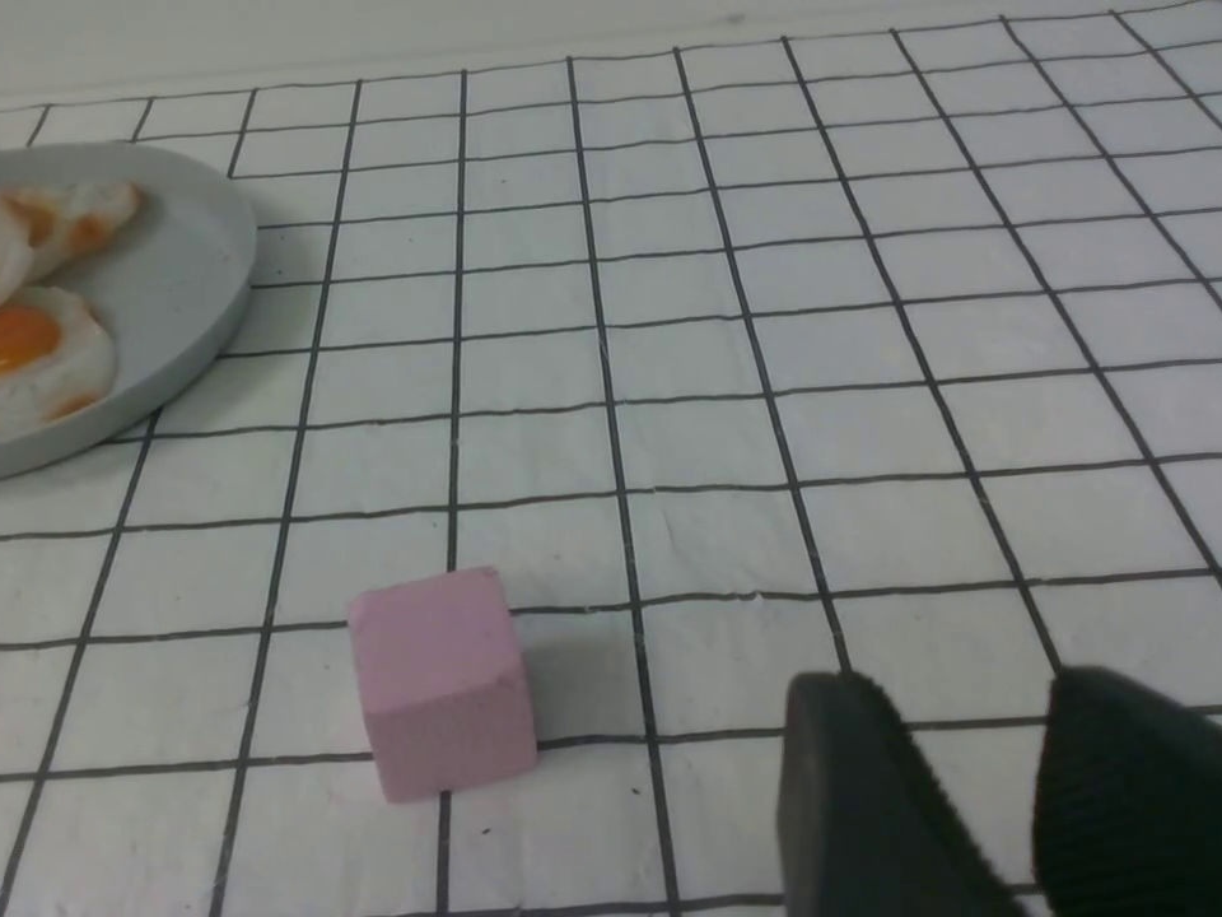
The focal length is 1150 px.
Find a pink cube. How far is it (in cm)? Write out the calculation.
Location: (429, 628)
Endpoints: (417, 581), (465, 786)
Span in the image = √((465 - 417)² + (786 - 581)²) = 211 px
Physical span ≈ 4.7 cm
Depth = focal length · physical span / span in the image = 1150 · 4.7 / 211 = 25.6 cm
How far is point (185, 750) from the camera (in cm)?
27.7
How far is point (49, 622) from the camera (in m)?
0.310
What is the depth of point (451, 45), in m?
0.542
